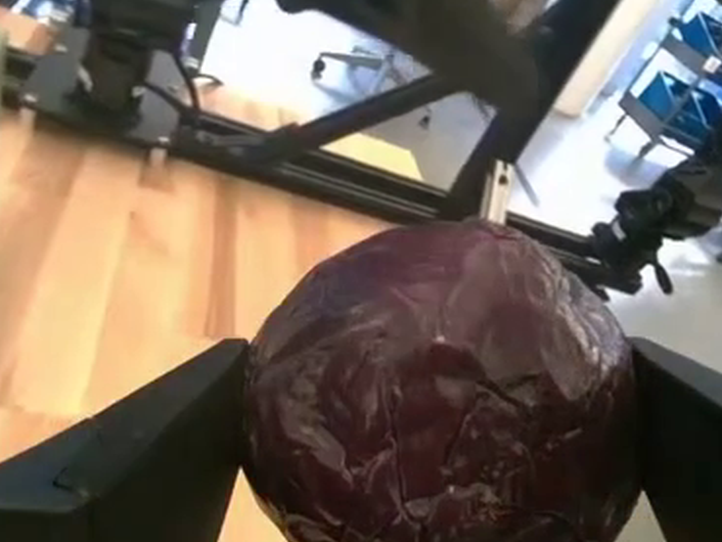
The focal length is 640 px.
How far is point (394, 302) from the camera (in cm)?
8.7
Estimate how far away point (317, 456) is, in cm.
8.3
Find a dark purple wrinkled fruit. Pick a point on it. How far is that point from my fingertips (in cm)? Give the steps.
Where the fingertips would meet: at (444, 368), depth ≈ 11.0 cm
Dark purple wrinkled fruit: at (445, 419), depth ≈ 8.2 cm
Ahead = object depth − fingertip depth = 8.2 − 11.0 = -2.8 cm
Right of the fingertips ≈ -0.2 cm
Down from the fingertips ≈ 0.2 cm
Straight-line distance = √(ahead² + right² + down²) = √((-2.8)² + (-0.2)² + 0.2²) = 2.8 cm
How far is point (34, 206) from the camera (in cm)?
45.2
